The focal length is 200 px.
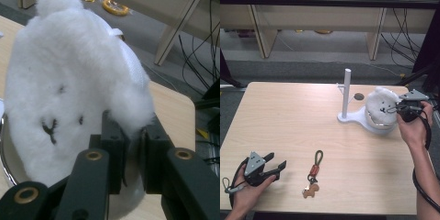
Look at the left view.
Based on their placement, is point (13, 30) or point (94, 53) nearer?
point (94, 53)

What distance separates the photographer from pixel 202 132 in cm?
126.4

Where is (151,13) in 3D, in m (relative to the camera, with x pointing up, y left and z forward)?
(0.681, -0.293, 1.398)

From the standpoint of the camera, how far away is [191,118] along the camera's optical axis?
0.373 metres

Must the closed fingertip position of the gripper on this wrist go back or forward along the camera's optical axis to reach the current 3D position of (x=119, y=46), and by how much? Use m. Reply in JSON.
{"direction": "back", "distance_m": 0.020}

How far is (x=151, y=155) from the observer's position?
0.249 ft

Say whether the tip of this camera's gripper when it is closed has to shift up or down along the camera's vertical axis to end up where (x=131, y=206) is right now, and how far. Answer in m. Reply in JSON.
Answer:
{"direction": "down", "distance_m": 0.041}

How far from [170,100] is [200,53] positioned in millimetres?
1776

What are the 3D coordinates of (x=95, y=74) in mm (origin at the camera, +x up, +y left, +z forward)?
(17, 7, 97)

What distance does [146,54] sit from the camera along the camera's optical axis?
1.693 metres

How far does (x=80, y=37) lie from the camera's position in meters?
0.100

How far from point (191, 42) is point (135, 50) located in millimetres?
688

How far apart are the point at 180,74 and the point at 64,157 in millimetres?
1646

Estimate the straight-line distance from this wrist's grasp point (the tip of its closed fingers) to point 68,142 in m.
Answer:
0.037

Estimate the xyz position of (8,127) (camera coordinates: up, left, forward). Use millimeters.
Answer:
(-14, 81, 159)

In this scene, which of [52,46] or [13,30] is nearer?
[52,46]

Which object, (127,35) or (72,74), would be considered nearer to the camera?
(72,74)

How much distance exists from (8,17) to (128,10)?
45.76 inches

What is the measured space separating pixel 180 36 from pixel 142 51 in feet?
1.867

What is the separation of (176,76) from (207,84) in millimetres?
276

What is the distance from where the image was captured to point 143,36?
73.79 inches

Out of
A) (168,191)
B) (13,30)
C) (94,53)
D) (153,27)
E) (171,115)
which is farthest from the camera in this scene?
(153,27)

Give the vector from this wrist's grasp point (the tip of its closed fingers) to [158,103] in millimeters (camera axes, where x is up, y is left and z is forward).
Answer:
(19, -82, 262)

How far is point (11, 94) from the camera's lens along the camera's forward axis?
0.152m

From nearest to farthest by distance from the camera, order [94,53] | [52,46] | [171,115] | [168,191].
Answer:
1. [168,191]
2. [94,53]
3. [52,46]
4. [171,115]

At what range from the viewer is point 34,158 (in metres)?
0.133

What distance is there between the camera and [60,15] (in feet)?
0.353
